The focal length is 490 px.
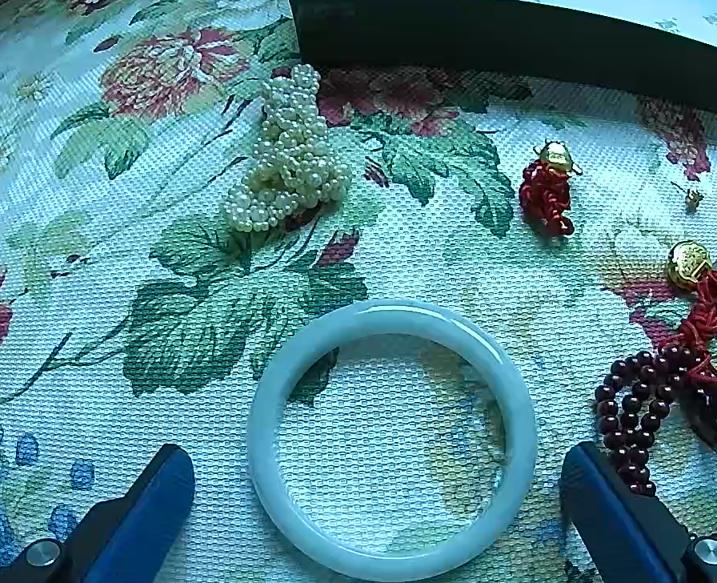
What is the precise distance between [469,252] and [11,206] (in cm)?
17.7

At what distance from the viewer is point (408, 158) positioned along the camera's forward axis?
0.529 feet

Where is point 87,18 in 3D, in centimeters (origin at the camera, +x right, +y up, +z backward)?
(-16.5, 16.8, -23.3)

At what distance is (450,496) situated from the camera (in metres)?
0.111

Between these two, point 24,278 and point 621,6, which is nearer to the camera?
point 24,278

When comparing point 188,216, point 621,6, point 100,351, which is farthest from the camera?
point 621,6

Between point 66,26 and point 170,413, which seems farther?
point 66,26

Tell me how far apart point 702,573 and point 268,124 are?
0.555 feet

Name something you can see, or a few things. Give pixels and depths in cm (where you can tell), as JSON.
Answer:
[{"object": "small red knot charm", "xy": [548, 190], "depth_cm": 13.9}, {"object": "pale jade bangle", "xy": [392, 438]}]

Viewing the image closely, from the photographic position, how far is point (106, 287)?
0.467ft

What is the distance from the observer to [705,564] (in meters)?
0.058

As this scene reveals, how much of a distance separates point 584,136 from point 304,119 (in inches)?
4.08

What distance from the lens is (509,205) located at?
151mm

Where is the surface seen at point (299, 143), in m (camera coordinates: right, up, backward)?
(-0.019, 0.047, -0.152)

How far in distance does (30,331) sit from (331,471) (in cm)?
10.8

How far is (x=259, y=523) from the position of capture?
10.9 cm

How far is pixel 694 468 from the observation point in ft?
0.356

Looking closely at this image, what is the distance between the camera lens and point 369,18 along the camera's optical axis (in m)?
0.164
